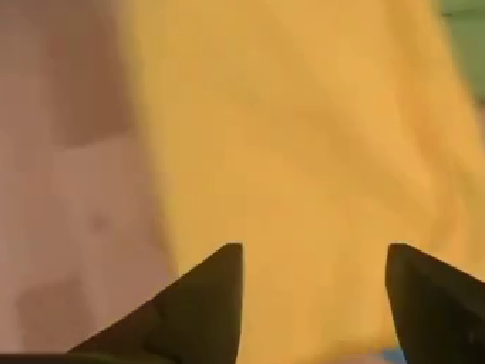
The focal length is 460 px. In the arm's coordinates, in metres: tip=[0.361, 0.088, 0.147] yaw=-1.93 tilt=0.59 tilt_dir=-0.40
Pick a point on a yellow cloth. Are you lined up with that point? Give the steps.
Yellow cloth: at (293, 135)
Going straight down, the gripper lands at: (282, 276)
Offset right in the image ≈ 0.007 m
Offset up in the image ≈ 0.085 m
Image right, in the arm's axes = (cos(yaw), sin(yaw)) = (cos(-1.93), sin(-1.93)) = (-0.352, -0.936)
Image up, in the arm's axes = (-sin(yaw), cos(yaw)) = (0.936, -0.352)
Move = offset right · image right + offset up · image up = 0.007 · (-0.352, -0.936) + 0.085 · (0.936, -0.352) = (0.077, -0.036) m
Goal = tip + move = (0.361, 0.088) + (0.077, -0.036) = (0.438, 0.052) m
Distance to move = √(0.077² + (-0.036)²) = 0.085 m
Lined up (within 0.02 m)? 0.085 ≥ 0.02, so no
